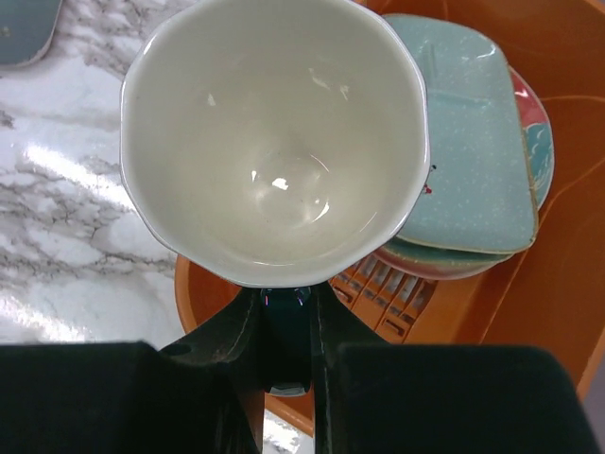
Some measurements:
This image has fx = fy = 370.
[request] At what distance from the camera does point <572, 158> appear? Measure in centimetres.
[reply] 36.6
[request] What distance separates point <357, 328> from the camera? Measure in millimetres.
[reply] 86
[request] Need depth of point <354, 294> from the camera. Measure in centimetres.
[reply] 38.2
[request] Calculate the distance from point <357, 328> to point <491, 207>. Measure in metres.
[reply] 0.244
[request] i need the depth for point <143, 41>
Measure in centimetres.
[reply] 41.0
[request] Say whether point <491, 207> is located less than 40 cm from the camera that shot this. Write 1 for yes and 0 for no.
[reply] 1
